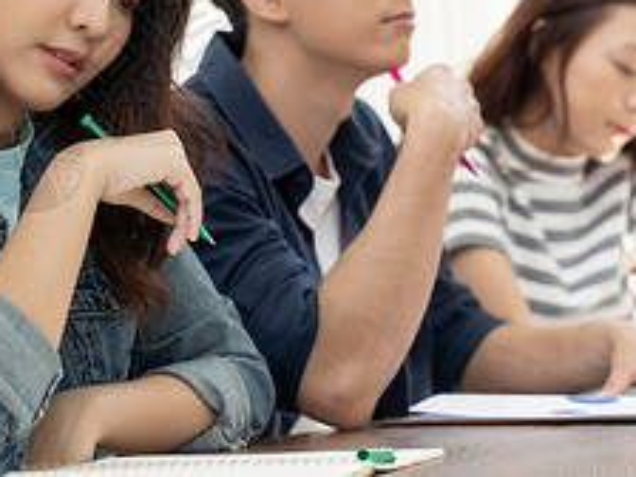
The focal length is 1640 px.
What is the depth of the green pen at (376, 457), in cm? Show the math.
Opposite edges: (357, 456), (396, 456)
True size parallel to the image plane ≈ 3.2 cm
Size in the image = 396 - 357 = 39 px
Distance = focal length · true size / size in the image = 1640 · 3.2 / 39 = 134.6 cm
